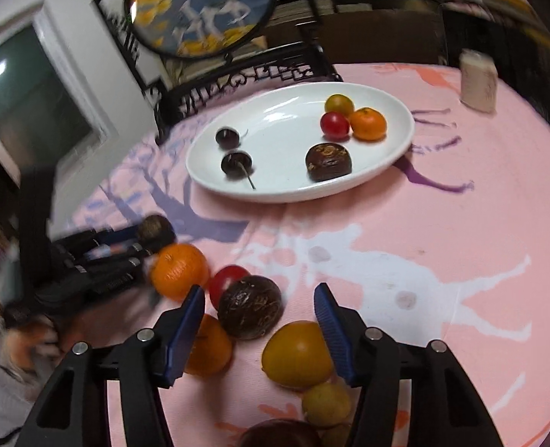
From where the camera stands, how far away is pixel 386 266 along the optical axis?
0.462 ft

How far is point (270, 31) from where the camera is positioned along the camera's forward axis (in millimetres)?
880

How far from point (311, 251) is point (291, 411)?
0.351 ft

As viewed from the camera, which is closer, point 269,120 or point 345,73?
point 269,120

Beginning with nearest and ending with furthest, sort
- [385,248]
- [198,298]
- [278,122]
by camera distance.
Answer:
1. [198,298]
2. [385,248]
3. [278,122]

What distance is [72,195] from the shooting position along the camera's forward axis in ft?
2.91

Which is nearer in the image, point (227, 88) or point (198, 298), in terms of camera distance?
point (198, 298)

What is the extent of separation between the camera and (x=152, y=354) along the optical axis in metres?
0.06

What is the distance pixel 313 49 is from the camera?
35.6 cm

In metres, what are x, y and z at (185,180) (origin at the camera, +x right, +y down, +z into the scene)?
(-0.116, -0.057, 0.287)

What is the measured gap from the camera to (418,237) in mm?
146

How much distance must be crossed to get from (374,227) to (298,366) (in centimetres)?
11.1

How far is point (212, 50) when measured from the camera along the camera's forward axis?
0.36 metres

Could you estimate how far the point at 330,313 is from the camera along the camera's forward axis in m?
0.09

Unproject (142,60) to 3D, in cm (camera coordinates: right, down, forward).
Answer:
(-76.9, -99.2, 98.6)

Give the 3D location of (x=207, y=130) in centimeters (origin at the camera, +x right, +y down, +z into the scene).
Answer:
(-8.9, -12.6, 29.1)

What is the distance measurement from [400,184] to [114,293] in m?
0.24

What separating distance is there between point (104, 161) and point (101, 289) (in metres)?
1.28

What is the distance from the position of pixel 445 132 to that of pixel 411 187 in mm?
114

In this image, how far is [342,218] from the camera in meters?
0.18

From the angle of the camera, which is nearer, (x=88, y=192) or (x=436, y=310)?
(x=436, y=310)

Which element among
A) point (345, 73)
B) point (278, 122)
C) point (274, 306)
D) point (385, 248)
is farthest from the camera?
point (345, 73)

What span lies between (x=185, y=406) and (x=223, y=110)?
1.555 ft
